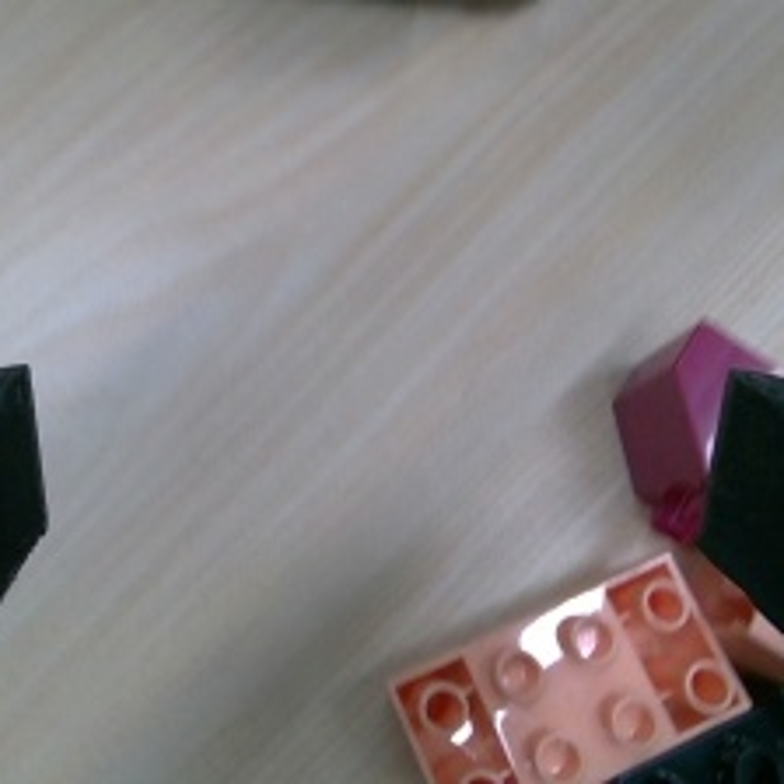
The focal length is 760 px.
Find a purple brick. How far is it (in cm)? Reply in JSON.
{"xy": [687, 418], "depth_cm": 15.1}
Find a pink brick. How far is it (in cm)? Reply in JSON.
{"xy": [568, 687], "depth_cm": 14.5}
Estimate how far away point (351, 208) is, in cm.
19.8
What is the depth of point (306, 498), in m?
0.175
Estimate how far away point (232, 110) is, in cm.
20.6
